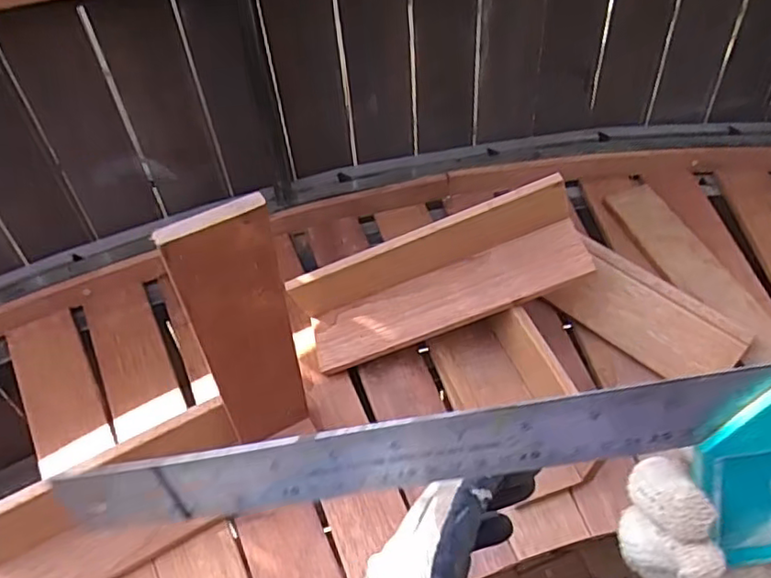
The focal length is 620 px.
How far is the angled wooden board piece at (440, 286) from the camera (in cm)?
57.2
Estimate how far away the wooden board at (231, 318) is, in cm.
43.9
